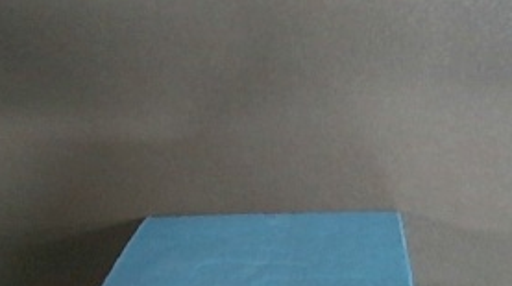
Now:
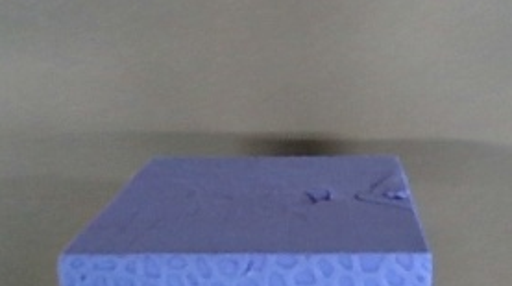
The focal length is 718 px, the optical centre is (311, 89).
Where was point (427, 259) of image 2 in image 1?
moved
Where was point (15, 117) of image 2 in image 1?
out of view
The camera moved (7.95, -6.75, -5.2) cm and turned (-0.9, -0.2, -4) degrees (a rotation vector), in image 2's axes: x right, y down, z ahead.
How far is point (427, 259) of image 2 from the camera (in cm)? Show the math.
Match in image 1: it moved, so can't triangulate
Depth: about 11.9 cm
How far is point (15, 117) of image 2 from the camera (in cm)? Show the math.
Match in image 1: out of view, so can't triangulate
Depth: about 20.2 cm
